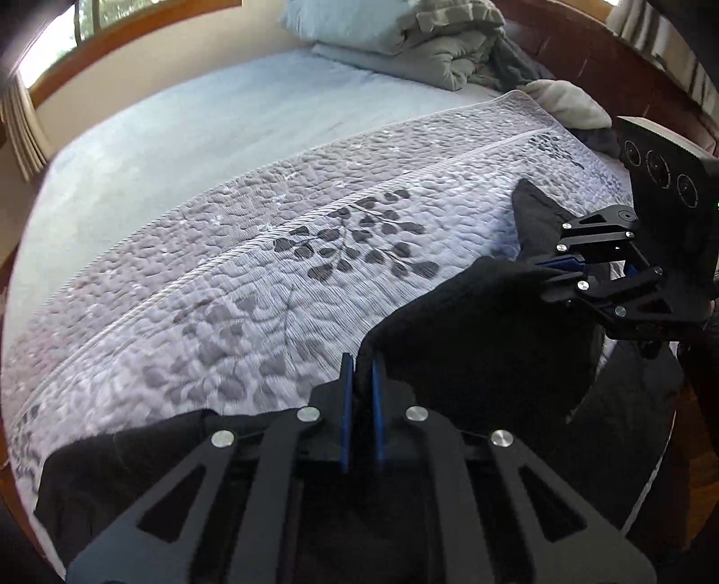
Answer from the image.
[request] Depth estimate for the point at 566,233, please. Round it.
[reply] approximately 16 centimeters
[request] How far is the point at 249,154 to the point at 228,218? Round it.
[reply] approximately 17 centimeters
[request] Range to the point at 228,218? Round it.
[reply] approximately 32 centimeters
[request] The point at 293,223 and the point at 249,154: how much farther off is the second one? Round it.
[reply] approximately 8 centimeters
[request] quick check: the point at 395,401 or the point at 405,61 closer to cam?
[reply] the point at 395,401
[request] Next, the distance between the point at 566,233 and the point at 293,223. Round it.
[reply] approximately 29 centimeters
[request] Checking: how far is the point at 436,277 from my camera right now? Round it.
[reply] approximately 28 centimeters
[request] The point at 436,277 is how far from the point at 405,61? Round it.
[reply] approximately 82 centimeters
